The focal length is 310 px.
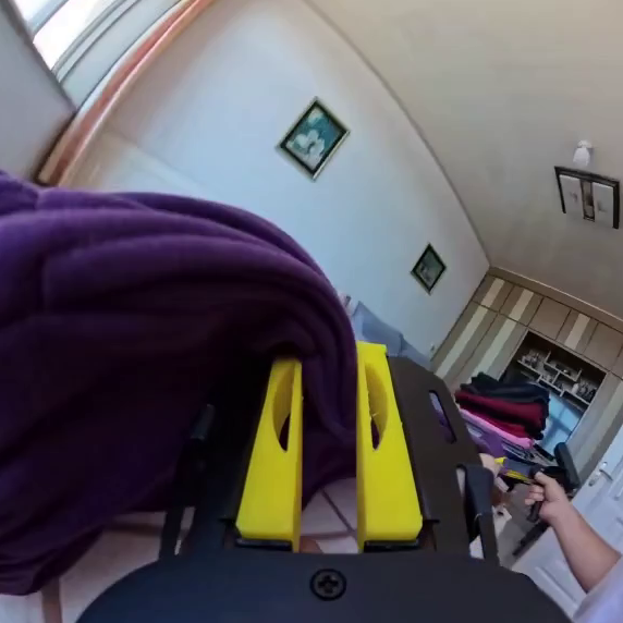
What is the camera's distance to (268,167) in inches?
83.24

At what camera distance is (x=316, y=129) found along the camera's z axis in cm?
217.0

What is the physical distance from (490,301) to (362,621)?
4634 mm

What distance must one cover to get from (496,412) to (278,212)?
1993 millimetres

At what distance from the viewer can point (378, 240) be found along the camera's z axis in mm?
2848

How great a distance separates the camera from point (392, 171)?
2.64 meters

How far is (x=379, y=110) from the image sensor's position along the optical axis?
2.35 m

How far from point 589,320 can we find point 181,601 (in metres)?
4.55

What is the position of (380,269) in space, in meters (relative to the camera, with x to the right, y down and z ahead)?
(0.682, -0.424, 2.992)

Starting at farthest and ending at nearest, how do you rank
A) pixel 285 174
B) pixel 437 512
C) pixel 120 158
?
1. pixel 285 174
2. pixel 120 158
3. pixel 437 512

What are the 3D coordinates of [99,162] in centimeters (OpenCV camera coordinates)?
(-129.0, -95.3, 151.3)

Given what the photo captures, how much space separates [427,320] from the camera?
3699mm

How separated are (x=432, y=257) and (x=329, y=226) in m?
1.46

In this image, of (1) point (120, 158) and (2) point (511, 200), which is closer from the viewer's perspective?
(1) point (120, 158)

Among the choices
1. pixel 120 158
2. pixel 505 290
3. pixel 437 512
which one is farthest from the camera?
pixel 505 290

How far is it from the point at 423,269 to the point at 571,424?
2.71m

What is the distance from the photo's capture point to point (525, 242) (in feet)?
9.88

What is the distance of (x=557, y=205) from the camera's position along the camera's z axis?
7.092 feet

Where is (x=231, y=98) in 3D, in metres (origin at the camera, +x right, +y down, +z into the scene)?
(-0.540, -1.466, 1.791)

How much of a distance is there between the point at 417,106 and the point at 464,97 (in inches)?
19.48

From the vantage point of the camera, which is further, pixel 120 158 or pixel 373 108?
pixel 373 108

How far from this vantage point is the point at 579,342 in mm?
2912

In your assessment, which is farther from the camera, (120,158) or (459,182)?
(459,182)
